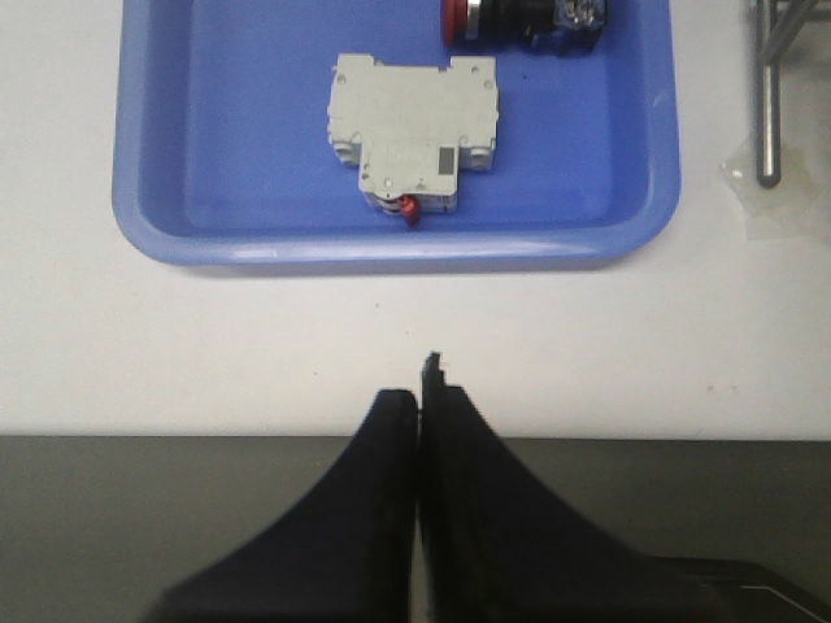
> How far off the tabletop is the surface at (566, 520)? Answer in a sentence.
It's 23.7 cm up.
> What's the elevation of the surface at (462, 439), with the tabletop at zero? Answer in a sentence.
It's 21.6 cm up.
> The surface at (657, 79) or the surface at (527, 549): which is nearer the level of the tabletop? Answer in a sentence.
The surface at (657, 79) is lower.
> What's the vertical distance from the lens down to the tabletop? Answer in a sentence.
The camera is at 31.4 cm.
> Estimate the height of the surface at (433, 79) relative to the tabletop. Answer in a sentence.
It's 3.9 cm up.
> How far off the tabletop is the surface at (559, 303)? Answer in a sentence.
Its height is 0.0 cm.
